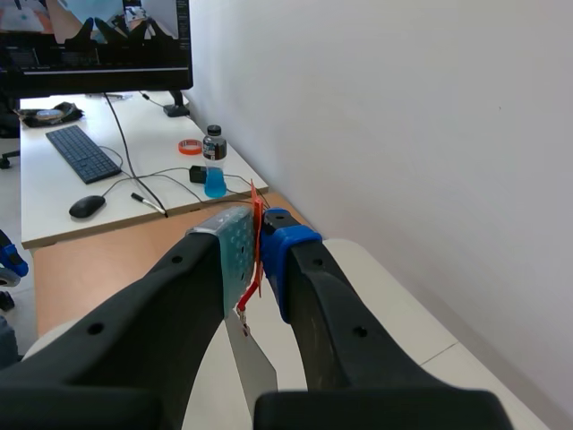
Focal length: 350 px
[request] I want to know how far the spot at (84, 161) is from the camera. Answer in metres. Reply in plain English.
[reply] Seen from the camera, the spot at (84, 161) lies at a depth of 1.144 metres.
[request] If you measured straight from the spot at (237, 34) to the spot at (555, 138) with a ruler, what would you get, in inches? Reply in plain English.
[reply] Going straight from the spot at (237, 34) to the spot at (555, 138) covers 39.8 inches.
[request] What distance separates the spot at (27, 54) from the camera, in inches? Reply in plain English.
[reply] Measured from the camera, the spot at (27, 54) is 42.1 inches away.
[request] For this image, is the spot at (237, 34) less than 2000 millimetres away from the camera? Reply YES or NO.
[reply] YES
